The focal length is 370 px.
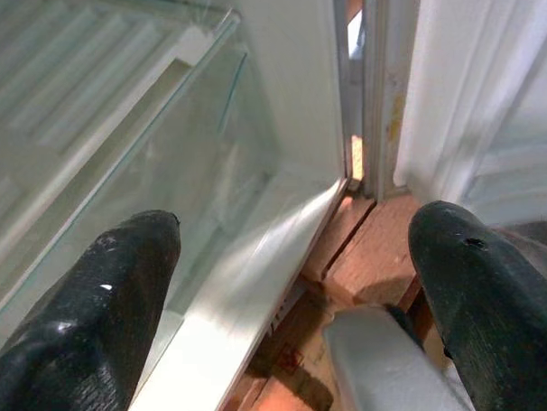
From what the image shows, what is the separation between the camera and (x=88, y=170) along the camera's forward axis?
0.747ft

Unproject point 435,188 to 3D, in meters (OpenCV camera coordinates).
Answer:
(0.145, -0.015, 0.329)

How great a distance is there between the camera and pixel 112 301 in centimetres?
6.1

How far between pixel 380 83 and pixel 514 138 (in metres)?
0.103

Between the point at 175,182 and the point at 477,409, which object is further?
the point at 175,182

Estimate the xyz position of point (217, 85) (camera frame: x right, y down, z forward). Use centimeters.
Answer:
(-4.7, -9.9, 30.1)

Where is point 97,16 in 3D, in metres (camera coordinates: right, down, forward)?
(-0.134, -0.143, 0.275)

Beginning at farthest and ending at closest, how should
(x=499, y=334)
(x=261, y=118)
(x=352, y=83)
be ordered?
(x=261, y=118) → (x=352, y=83) → (x=499, y=334)

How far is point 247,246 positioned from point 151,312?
0.345 m

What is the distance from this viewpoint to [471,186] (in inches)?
11.05

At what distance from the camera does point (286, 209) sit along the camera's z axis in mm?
438

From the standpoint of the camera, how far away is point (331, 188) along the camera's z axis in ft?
1.449

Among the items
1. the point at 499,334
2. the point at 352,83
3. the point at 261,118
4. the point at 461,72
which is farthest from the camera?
the point at 261,118

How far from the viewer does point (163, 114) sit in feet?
0.863

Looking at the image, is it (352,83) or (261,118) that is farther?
(261,118)

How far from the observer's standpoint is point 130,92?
9.38 inches

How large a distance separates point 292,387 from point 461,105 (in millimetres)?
470

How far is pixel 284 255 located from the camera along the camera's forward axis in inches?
16.35

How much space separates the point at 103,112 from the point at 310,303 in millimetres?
486

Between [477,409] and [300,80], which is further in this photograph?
[300,80]

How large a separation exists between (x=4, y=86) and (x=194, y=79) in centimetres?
13.3

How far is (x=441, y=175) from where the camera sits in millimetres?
305

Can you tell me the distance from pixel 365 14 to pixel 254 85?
134 mm
